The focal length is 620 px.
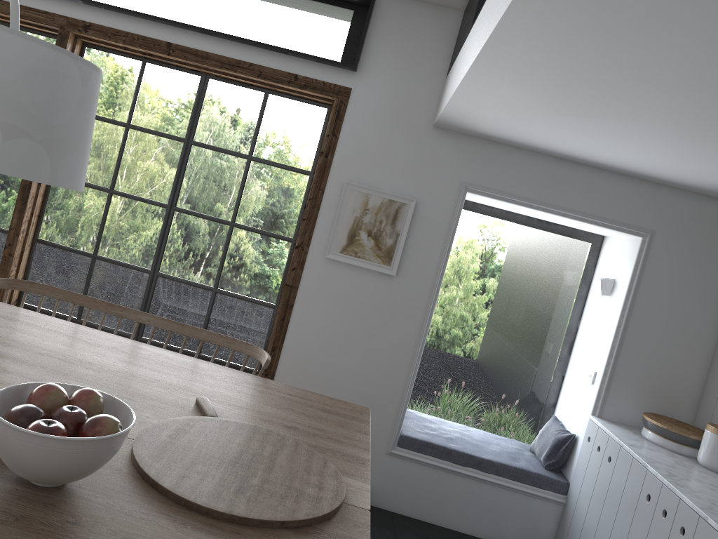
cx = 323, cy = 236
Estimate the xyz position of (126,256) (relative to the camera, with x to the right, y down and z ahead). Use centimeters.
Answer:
(-126, 13, 398)

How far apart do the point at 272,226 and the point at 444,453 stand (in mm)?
1728

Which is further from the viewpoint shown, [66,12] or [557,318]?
[557,318]

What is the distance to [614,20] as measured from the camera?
1571 mm

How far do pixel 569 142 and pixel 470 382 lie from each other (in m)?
1.88

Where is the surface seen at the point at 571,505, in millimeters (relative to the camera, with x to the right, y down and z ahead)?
(1429, 1542, 3549)

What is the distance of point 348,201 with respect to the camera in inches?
146

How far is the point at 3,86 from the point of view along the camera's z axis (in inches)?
49.0

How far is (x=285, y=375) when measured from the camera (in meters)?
3.77

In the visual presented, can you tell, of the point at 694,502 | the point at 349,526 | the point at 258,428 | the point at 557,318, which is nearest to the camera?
the point at 349,526

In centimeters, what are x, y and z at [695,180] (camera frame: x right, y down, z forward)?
(193, -29, 322)

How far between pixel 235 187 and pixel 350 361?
1.30 meters

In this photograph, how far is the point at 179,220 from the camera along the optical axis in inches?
155

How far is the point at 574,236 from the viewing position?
4.19 meters

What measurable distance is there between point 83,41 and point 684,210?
3810mm

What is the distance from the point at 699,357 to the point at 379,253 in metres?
1.94

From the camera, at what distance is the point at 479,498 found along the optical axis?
3.69m

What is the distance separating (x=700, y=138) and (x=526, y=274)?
1.92m

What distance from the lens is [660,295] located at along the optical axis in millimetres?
3590

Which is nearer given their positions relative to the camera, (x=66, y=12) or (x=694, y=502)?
(x=694, y=502)

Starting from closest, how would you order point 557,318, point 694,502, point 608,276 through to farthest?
point 694,502 → point 608,276 → point 557,318

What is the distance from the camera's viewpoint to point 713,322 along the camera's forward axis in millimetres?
3571

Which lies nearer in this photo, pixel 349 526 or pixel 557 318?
pixel 349 526
